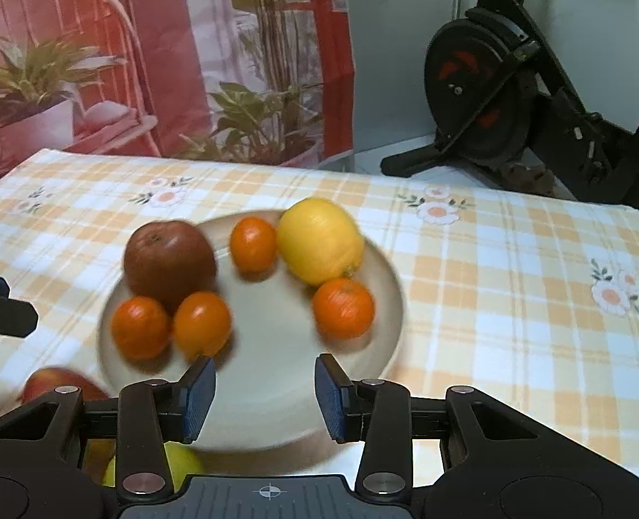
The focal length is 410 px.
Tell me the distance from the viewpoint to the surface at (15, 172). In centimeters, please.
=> 50.0 centimeters or so.
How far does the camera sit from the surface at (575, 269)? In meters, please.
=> Around 0.290 meters.
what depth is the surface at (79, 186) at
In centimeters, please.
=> Estimated at 43.8 centimeters.
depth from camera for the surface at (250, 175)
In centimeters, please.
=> Roughly 42.9 centimeters from the viewpoint.
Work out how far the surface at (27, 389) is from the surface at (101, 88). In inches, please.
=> The distance is about 24.9 inches.
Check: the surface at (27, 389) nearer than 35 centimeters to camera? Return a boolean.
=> true
